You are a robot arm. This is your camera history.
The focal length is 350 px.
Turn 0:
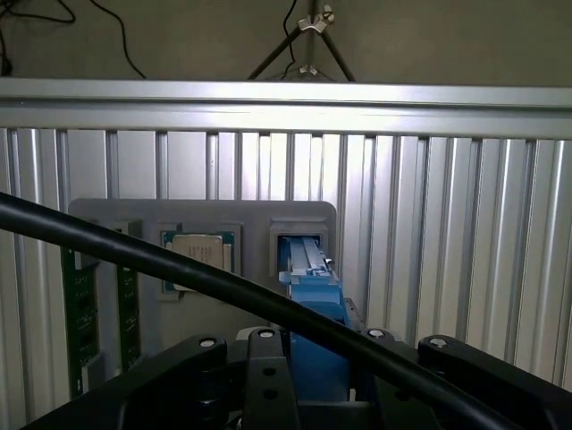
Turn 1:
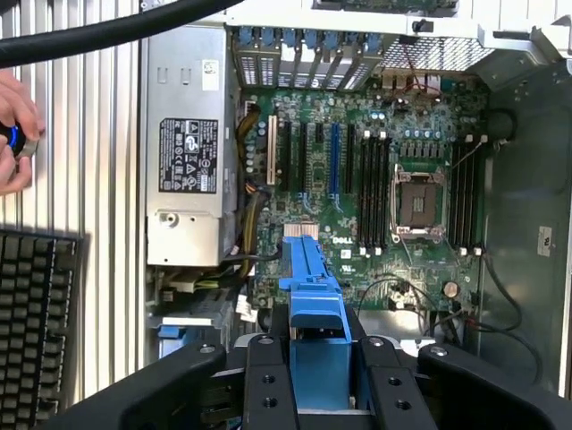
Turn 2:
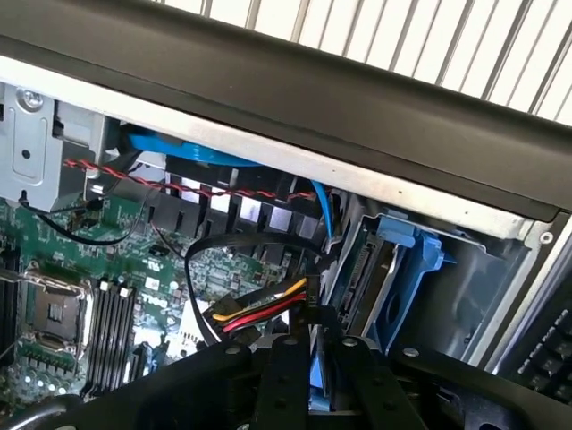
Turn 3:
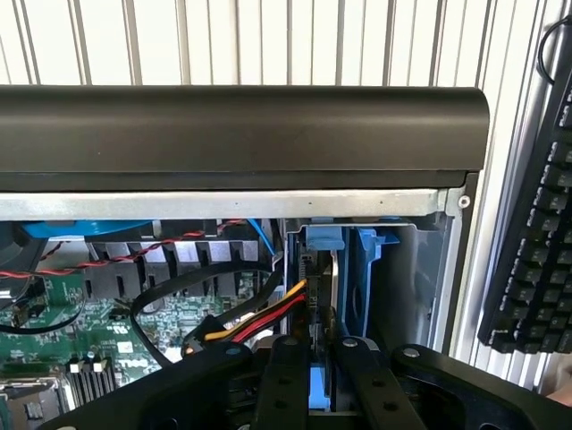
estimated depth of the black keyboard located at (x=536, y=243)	12.0 inches
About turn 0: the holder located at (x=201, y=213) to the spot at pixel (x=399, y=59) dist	41.1 inches
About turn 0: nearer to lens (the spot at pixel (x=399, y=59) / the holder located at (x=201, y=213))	The holder located at (x=201, y=213)
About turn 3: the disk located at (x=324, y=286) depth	6.7 inches
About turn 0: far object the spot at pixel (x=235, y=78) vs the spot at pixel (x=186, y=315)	The spot at pixel (x=235, y=78)
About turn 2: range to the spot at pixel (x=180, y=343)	14.2 inches
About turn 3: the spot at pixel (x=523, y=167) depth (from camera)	12.5 inches
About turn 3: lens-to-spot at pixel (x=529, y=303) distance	12.7 inches
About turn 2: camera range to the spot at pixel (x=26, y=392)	16.1 inches
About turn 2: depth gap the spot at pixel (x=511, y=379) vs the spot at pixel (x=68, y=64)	7.2 inches
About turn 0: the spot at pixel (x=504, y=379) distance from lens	3.4 inches
